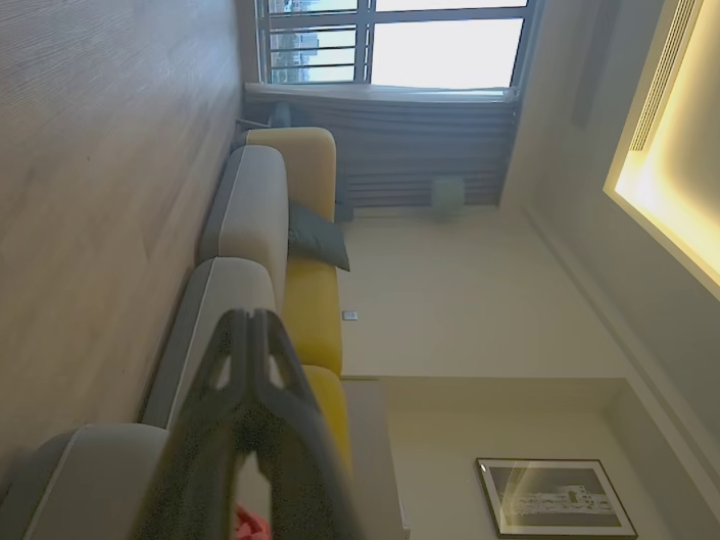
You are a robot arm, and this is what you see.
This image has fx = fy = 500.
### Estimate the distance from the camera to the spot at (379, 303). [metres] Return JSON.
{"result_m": 3.41}

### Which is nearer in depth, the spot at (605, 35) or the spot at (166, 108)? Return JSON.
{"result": "spot at (166, 108)"}

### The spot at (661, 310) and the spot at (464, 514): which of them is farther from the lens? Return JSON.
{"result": "spot at (661, 310)"}

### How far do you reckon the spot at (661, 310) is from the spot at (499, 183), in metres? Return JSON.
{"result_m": 1.69}

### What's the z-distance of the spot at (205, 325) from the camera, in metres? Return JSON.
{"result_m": 1.58}

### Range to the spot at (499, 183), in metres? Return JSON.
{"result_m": 4.62}

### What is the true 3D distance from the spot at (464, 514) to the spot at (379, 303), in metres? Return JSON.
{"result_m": 1.32}

